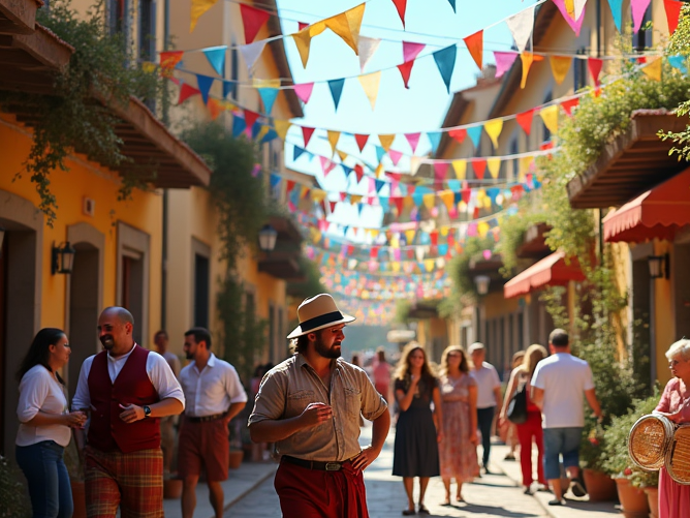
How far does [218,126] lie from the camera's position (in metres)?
20.3

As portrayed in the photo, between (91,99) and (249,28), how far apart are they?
176 centimetres

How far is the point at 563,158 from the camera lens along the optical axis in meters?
13.3

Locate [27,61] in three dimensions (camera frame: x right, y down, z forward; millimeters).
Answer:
(-2276, -1418, 8546)

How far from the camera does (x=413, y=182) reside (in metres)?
20.0

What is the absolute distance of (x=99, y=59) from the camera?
9.59 metres

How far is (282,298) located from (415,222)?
8352 mm

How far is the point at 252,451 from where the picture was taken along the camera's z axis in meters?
18.8

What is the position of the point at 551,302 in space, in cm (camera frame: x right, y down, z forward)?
(354, 74, 1948)

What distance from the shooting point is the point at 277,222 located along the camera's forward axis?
22587 millimetres

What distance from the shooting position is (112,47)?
9923 mm

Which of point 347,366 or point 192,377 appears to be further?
point 192,377

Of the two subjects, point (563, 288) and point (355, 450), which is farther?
point (563, 288)

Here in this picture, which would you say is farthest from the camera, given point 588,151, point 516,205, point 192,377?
point 516,205

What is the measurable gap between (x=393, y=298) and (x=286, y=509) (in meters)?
38.8

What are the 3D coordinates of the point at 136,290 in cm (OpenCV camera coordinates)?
(-280, 42, 1581)

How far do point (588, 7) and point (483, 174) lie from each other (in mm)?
19124

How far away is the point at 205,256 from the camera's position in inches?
821

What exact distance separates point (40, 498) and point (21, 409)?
24.6 inches

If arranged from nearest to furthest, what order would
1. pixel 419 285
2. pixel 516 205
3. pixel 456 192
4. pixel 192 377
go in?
pixel 192 377 → pixel 456 192 → pixel 516 205 → pixel 419 285

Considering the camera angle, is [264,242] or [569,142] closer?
[569,142]

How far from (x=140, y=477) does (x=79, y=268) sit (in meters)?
7.20

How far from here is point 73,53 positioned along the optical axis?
9.28m
